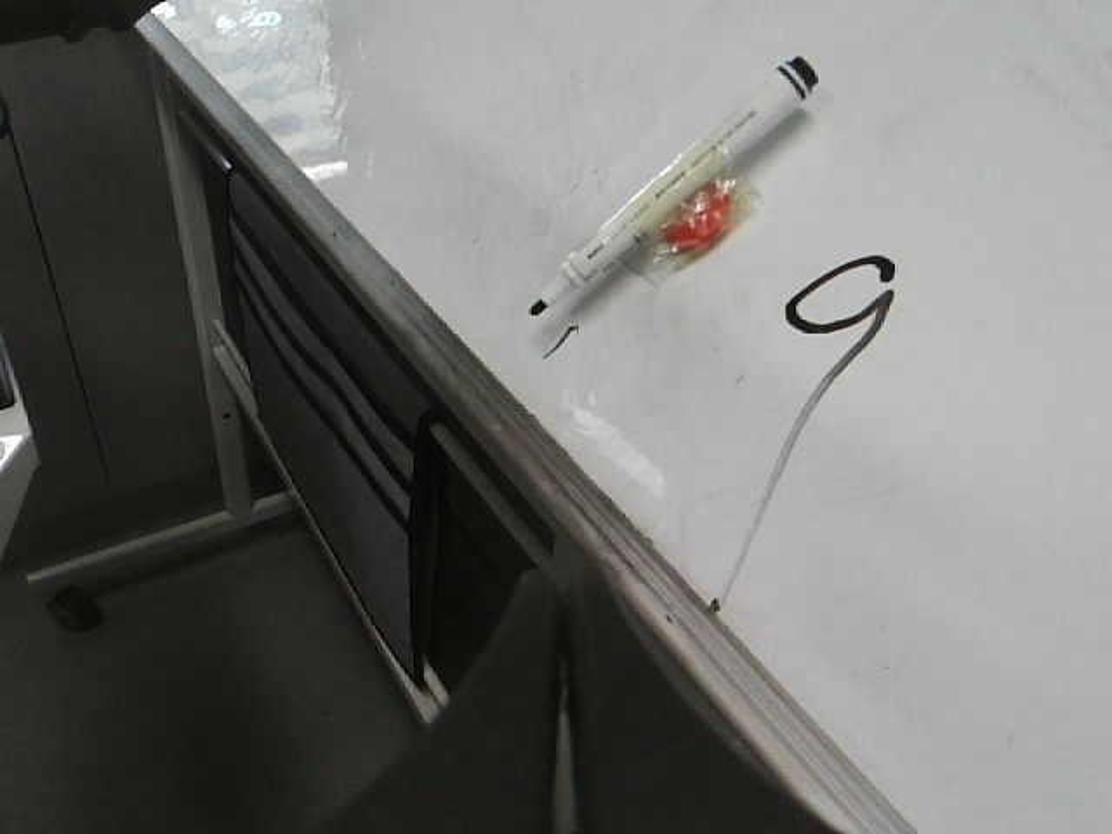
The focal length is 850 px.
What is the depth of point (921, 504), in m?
0.257
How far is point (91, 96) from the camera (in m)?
0.897
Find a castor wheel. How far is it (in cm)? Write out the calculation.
Pixel: (70, 610)
Edge pixels: (56, 592), (92, 628)
Span in pixels = sqrt((92 - 56)**2 + (628 - 592)**2) = 51 px
True span ~ 6.9 cm
Distance = focal length * true span / span in pixels = 850 * 6.9 / 51 = 115.0 cm
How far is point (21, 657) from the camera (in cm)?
116.5
